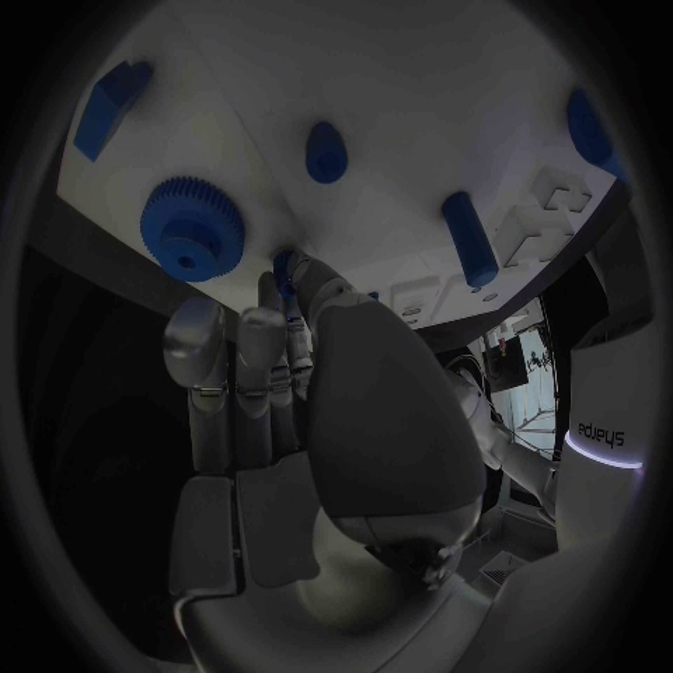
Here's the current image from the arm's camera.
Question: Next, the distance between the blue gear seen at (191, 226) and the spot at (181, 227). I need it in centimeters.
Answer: ~0.5 cm

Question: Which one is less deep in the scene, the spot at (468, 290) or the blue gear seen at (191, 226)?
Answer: It looks like the blue gear seen at (191, 226) is nearer.

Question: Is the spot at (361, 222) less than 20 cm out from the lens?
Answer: Yes

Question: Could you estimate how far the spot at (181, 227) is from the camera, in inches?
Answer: I'd estimate 2.7 in.

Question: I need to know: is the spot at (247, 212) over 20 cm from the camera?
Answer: No

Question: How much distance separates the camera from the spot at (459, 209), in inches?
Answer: Roughly 2.8 in from the viewpoint.

